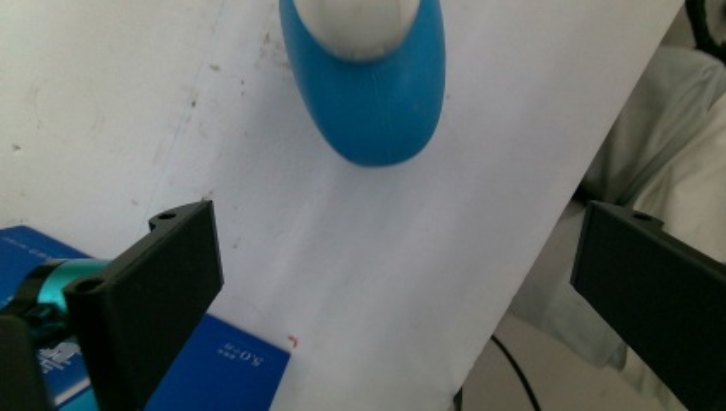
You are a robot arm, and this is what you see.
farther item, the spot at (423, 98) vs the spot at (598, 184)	the spot at (598, 184)
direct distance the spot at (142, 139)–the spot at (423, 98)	25.4cm
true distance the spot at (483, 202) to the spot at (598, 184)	25.8cm
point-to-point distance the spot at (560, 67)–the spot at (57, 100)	38.3cm
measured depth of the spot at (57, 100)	28.5cm
